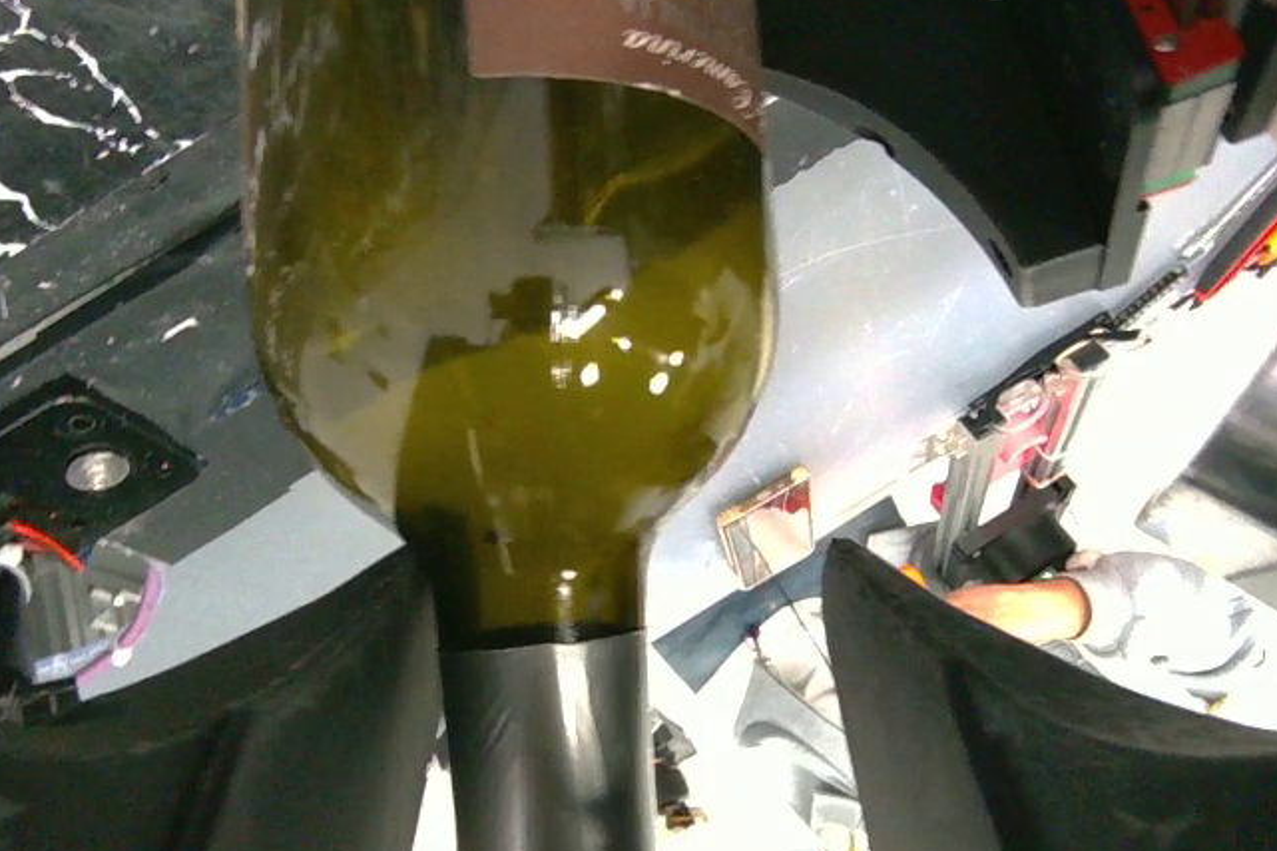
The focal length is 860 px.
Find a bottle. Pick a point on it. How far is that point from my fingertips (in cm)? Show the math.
Where the fingertips would meet: pixel (637, 543), depth ≈ 14.9 cm
Bottle: pixel (510, 282), depth ≈ 9.6 cm
Ahead = object depth - fingertip depth = 9.6 - 14.9 = -5.3 cm
Right of the fingertips ≈ -1.3 cm
Down from the fingertips ≈ -3.5 cm
Distance = sqrt(ahead^2 + right^2 + down^2) = sqrt((-5.3)^2 + (-1.3)^2 + (-3.5)^2) = 6.5 cm
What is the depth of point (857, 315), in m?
0.515
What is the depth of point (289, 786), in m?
0.078
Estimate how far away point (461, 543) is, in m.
0.108
